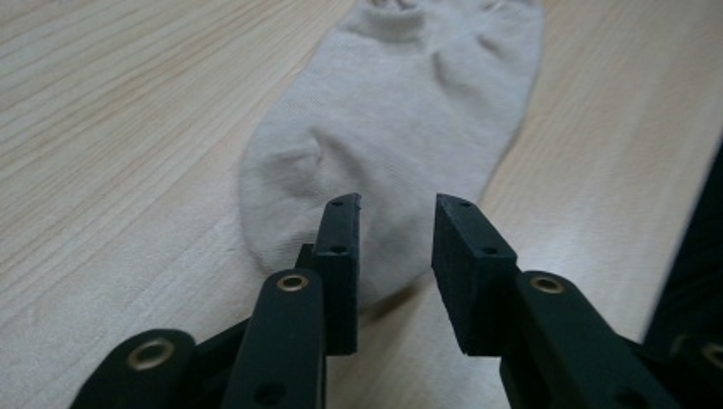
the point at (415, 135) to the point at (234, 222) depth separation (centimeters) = 2.0
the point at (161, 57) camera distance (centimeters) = 14.7
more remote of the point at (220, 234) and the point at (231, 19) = point at (231, 19)
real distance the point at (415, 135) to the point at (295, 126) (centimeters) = 4.6
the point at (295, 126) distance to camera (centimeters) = 14.0
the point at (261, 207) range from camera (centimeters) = 12.5
